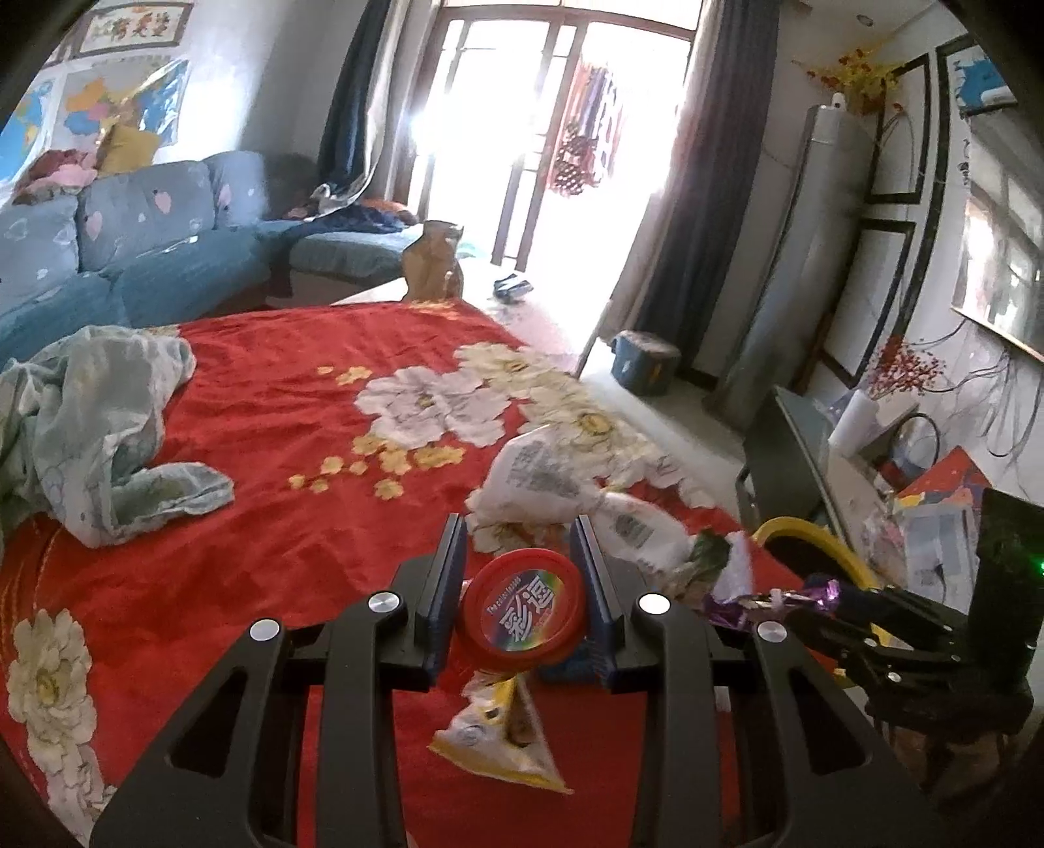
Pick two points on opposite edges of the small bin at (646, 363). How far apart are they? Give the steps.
True size: about 32.3 cm
Opposite edges: (614, 352), (673, 376)
Size in pixels = sqrt((673 - 614)^2 + (376 - 352)^2) = 64 px
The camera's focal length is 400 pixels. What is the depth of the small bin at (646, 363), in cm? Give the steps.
Depth = focal length * true size / size in pixels = 400 * 32.3 / 64 = 201.9 cm
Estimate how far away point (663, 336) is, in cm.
203.7
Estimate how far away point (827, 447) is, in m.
0.935
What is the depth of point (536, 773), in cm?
14.0
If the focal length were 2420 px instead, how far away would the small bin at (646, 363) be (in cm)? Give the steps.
Depth = focal length * true size / size in pixels = 2420 * 32.3 / 64 = 1221.3 cm
